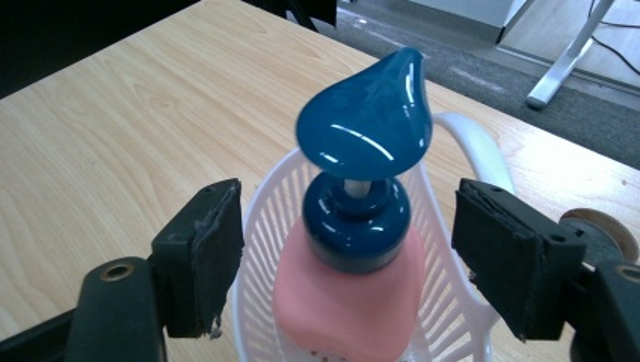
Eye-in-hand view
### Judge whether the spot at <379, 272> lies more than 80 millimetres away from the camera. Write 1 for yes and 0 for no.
1

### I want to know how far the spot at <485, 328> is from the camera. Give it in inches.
4.5 inches.

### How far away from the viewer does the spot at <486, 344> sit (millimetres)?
114 millimetres.

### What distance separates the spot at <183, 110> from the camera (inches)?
13.5 inches.

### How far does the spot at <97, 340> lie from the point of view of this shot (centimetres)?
4.8 centimetres.

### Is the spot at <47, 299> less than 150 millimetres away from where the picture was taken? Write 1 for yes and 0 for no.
0

